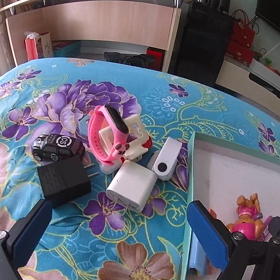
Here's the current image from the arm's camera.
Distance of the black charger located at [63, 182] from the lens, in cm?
Around 14.5cm.
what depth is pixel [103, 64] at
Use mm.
Around 385mm.
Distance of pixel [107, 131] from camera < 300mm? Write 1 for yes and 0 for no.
1
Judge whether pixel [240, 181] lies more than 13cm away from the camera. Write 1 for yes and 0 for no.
1
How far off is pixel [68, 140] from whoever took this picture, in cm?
Around 18.0cm.
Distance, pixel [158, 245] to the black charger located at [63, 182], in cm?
Around 11.9cm.
